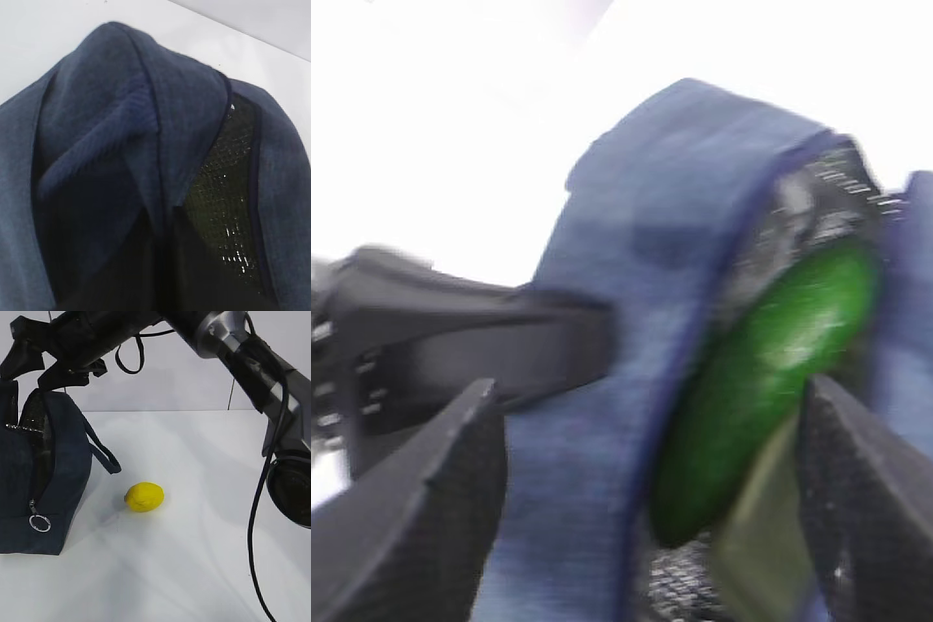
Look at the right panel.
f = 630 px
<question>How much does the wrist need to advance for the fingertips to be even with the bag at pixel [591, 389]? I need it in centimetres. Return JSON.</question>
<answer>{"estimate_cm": 4.4}</answer>
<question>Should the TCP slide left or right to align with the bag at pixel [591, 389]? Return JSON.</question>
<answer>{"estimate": "left"}</answer>
